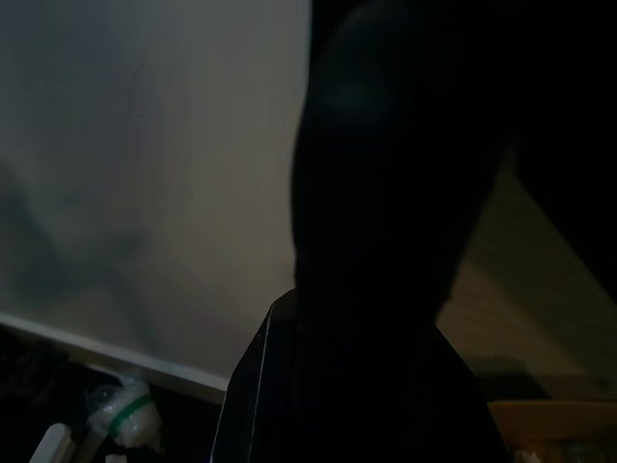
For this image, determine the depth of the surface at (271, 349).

2.7 inches

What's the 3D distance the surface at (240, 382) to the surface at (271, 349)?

0.3 inches

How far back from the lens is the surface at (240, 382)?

2.7 inches

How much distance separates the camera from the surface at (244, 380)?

2.7 inches

